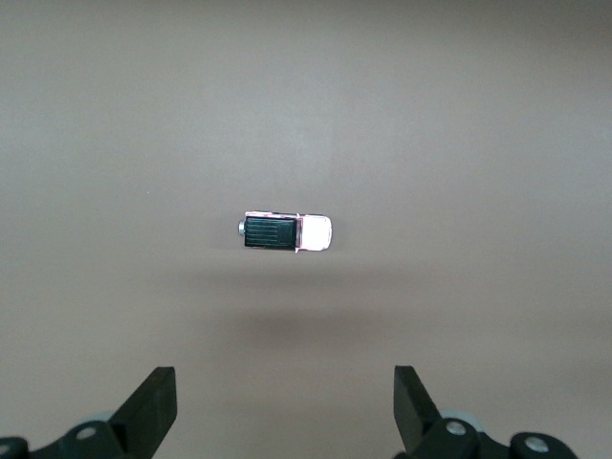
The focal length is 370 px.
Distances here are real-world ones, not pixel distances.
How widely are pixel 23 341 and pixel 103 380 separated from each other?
13.4 centimetres

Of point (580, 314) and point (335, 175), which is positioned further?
point (580, 314)

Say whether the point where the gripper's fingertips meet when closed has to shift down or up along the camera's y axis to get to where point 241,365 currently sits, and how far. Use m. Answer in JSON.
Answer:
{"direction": "down", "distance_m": 0.144}

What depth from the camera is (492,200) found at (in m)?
0.554

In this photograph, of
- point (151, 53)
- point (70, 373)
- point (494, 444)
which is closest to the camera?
point (494, 444)

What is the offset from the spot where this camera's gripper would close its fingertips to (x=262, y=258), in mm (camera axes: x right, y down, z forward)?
(-60, -24, 397)

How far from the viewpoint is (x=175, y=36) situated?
0.514 metres

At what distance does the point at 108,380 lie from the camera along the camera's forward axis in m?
0.573

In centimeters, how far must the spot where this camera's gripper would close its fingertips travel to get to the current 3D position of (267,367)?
44.2

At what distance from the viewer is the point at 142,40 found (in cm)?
51.3

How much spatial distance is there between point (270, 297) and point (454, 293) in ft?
0.936

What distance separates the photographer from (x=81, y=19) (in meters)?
0.509

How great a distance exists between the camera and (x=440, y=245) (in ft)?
1.843

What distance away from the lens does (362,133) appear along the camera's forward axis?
21.12 inches

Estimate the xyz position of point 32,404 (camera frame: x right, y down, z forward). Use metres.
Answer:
(-0.433, 0.267, 0.576)

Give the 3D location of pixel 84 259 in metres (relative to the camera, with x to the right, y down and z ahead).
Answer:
(-0.337, 0.039, 0.553)

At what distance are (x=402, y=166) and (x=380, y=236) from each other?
10.8cm

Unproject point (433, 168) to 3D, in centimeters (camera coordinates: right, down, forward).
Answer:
(18.4, -9.6, 54.6)

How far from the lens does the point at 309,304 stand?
57.3cm

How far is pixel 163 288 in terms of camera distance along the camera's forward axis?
562 millimetres

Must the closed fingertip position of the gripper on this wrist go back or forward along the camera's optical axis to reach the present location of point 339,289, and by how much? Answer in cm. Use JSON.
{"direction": "forward", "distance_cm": 40.6}

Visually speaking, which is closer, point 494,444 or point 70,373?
point 494,444

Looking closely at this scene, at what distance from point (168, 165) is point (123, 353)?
0.297 metres

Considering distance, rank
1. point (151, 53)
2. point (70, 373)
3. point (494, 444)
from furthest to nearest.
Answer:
point (70, 373), point (151, 53), point (494, 444)

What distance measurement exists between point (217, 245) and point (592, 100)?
1.937 feet

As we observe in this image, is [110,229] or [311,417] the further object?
[311,417]

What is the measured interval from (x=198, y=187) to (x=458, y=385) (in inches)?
20.07
